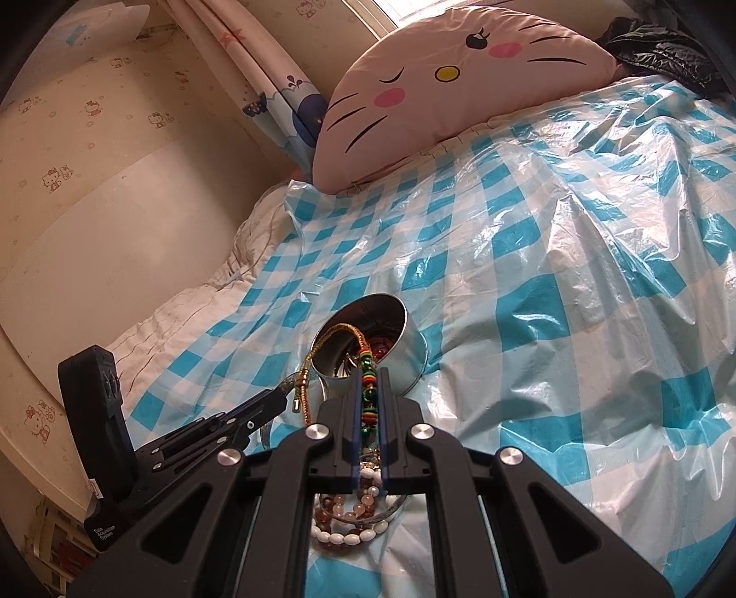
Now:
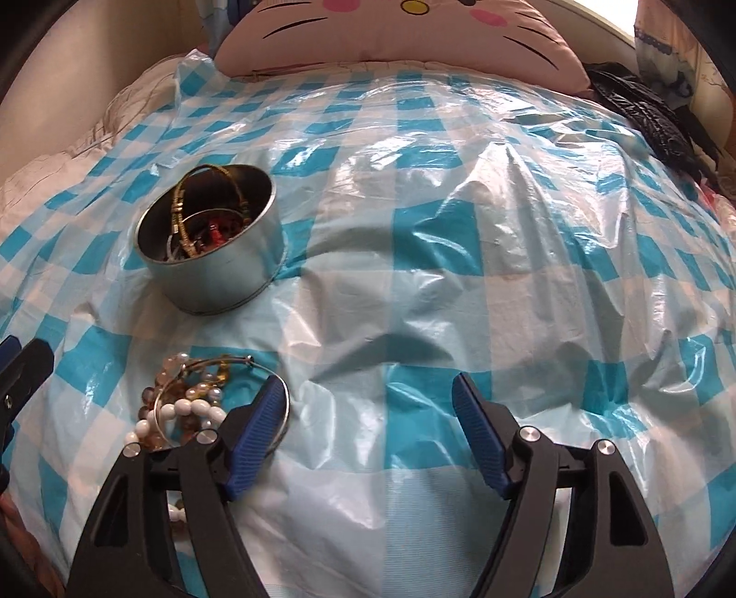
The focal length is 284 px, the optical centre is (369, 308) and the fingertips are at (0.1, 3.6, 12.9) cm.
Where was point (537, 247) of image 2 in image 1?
[607, 294]
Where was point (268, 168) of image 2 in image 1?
[398, 286]
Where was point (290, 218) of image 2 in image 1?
[424, 324]
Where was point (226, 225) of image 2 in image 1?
[378, 341]
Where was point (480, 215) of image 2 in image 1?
[560, 282]
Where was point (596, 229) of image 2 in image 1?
[662, 243]
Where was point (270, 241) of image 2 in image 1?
[413, 348]
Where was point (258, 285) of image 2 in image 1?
[411, 382]
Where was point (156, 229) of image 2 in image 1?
[325, 352]
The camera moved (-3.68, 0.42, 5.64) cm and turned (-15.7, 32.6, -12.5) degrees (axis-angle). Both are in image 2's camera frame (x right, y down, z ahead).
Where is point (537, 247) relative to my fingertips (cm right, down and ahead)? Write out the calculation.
In image 1: (607, 294)
Lens distortion: too large to triangulate
Estimated depth ≈ 14.9 cm
Right of the camera ≈ 10.3 cm
Down from the camera ≈ -3.8 cm
From the fingertips = (right, down, depth) − fingertips = (10.3, -3.8, 14.9) − (0.1, 3.6, 12.9) = (10.2, -7.4, 2.0) cm
Between the fingers? no
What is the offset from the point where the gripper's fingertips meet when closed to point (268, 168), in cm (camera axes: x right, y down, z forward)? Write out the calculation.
In image 1: (398, 286)
Lens distortion: too large to triangulate
Estimated depth ≈ 22.7 cm
Right of the camera ≈ -9.3 cm
Down from the camera ≈ -12.9 cm
From the fingertips = (right, down, depth) − fingertips = (-9.3, -12.9, 22.7) − (0.1, 3.6, 12.9) = (-9.4, -16.5, 9.8) cm
Between the fingers? no
